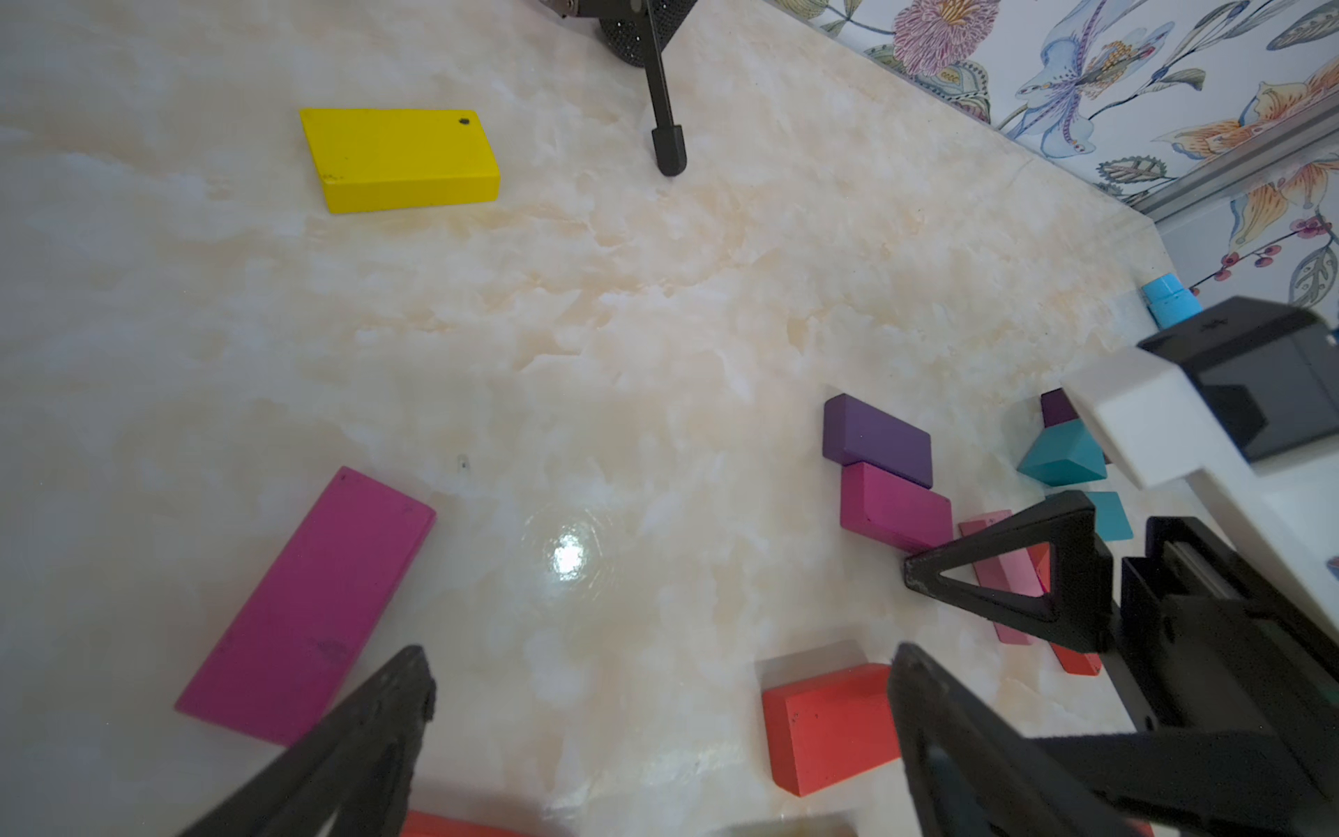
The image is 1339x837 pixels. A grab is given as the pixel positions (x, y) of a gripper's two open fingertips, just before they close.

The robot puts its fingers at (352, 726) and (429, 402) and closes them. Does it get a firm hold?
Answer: No

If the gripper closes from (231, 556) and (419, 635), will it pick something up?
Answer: Yes

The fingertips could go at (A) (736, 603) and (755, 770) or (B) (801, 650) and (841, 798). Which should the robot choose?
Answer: B

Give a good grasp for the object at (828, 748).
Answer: [[815, 642], [842, 804]]

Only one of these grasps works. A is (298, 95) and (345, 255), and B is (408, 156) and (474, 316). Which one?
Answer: A

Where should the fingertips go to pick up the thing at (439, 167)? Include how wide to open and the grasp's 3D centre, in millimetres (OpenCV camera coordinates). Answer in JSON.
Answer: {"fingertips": [[401, 93], [460, 245]], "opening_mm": 66, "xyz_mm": [-91, -88, 184]}

